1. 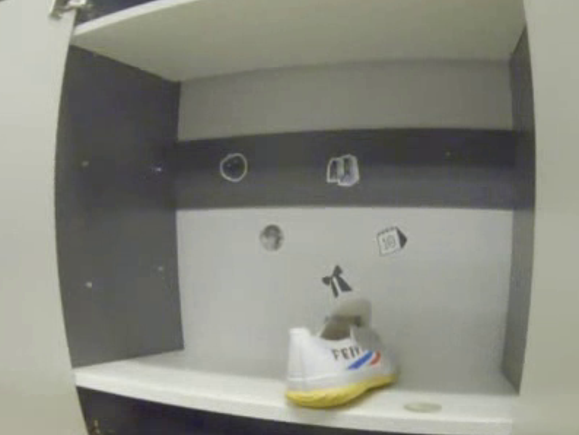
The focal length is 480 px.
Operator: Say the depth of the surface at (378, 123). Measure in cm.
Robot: That's 63.2 cm.
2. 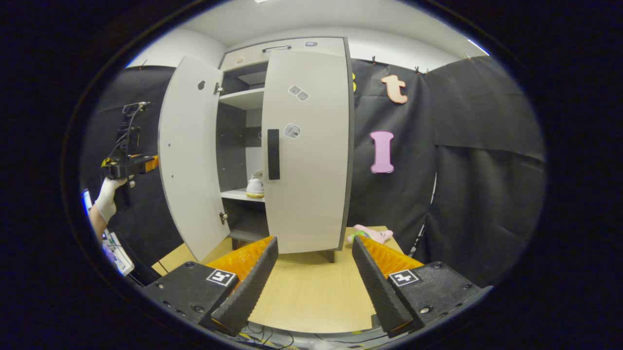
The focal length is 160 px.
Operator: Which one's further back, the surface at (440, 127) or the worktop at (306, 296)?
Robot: My answer is the surface at (440, 127).
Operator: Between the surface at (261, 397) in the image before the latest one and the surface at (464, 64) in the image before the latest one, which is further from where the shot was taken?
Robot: The farther one is the surface at (464, 64) in the image before the latest one.
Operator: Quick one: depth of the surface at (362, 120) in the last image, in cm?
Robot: Somewhere near 95.9 cm.
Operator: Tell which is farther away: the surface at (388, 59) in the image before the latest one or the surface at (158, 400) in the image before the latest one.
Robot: That would be the surface at (388, 59) in the image before the latest one.
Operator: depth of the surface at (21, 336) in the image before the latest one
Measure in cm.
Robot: Looks like 40.6 cm.
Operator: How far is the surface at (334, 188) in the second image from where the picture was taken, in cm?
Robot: It's about 49.7 cm away.
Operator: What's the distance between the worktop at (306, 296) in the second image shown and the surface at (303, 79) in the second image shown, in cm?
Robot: Looks like 81.6 cm.
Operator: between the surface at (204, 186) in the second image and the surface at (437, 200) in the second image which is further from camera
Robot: The surface at (437, 200) in the second image, by depth.
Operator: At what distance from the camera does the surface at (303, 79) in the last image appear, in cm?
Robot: About 39.3 cm.
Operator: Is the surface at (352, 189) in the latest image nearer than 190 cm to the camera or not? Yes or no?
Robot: yes
